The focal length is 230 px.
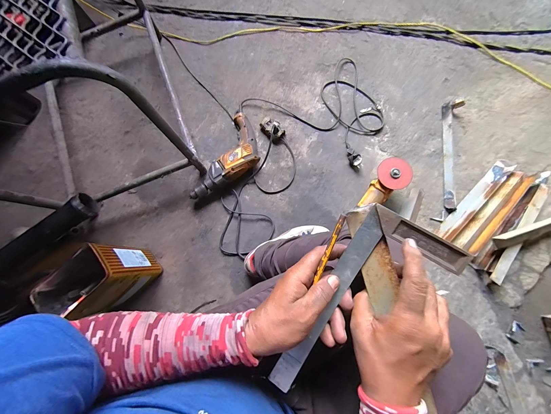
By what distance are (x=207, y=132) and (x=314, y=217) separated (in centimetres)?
51.0

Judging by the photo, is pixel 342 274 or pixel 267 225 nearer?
pixel 342 274

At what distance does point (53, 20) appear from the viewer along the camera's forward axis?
37.2 centimetres

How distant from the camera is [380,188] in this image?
0.732 metres

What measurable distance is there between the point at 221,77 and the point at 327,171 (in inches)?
22.06

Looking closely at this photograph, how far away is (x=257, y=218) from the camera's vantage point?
791 mm

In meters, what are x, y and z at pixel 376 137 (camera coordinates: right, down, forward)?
(0.364, -0.252, 0.845)

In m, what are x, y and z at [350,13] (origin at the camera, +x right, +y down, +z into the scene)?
(0.315, -0.818, 0.984)

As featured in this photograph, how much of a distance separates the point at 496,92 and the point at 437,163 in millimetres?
401

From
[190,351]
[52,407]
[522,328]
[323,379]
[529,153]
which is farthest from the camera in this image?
[529,153]

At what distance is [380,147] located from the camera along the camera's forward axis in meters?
0.838

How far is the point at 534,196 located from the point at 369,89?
64.5cm

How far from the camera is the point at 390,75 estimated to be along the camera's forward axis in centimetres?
91.4

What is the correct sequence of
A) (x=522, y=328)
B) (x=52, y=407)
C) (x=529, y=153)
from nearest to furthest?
(x=52, y=407)
(x=522, y=328)
(x=529, y=153)

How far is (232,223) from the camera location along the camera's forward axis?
2.600ft

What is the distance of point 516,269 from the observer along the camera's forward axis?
0.741 m

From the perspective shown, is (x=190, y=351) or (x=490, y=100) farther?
(x=490, y=100)

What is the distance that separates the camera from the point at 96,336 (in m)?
0.253

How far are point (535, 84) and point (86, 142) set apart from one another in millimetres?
1747

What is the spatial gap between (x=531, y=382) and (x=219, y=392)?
0.941 m

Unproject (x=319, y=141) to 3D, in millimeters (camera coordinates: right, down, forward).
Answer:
(161, -238, 851)

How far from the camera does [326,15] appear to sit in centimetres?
97.7
